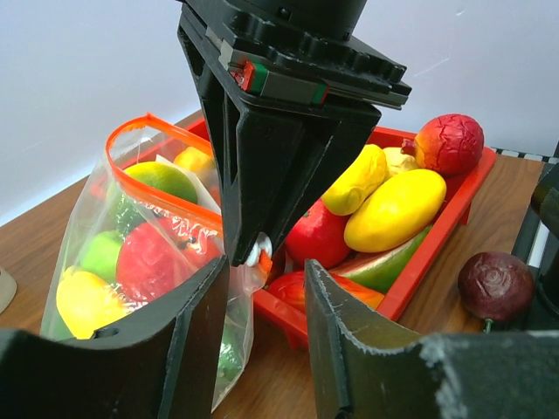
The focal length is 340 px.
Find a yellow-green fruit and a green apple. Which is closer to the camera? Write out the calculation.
Yellow-green fruit: at (400, 209), depth ≈ 31.0 cm
Green apple: at (100, 257), depth ≈ 23.7 cm
Depths: 23.7 < 31.0
Closer to the camera: green apple
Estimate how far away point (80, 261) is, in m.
0.244
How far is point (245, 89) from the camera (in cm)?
10.4
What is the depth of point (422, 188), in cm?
32.3
